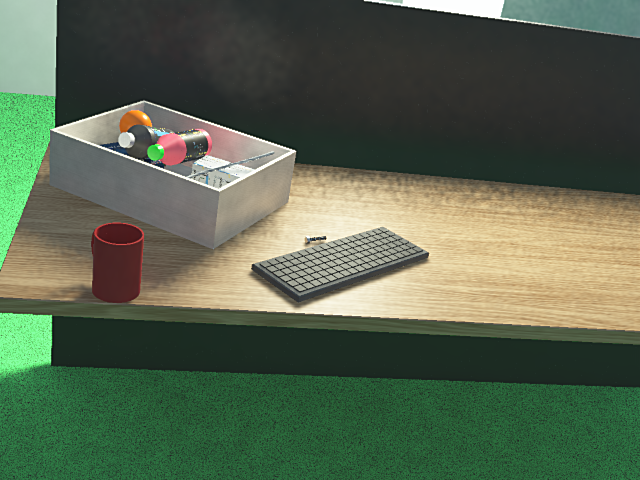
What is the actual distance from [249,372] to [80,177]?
1.051 meters

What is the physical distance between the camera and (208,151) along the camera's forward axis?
1.709m

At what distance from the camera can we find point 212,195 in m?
1.489

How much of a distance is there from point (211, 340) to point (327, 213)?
32.14 inches

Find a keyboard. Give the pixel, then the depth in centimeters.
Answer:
[338,263], 152.5 centimeters

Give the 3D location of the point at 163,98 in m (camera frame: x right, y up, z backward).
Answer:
(-0.395, 0.357, -2.051)

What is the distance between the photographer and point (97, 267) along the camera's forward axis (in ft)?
4.253

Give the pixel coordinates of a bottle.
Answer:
(181,147)

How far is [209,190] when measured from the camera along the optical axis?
4.881 ft

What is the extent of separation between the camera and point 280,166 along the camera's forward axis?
1681mm

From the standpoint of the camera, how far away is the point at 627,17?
197.66 inches

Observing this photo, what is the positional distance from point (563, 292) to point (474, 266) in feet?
0.591

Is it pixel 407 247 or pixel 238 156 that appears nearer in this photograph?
pixel 407 247

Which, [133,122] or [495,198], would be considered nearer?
[133,122]

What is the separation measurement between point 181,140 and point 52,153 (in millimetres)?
263

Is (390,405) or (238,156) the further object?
(390,405)

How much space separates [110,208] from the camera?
1.612m

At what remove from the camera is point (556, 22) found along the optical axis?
4925mm

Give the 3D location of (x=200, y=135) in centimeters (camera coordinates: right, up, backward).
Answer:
(-24.8, 21.7, -168.3)
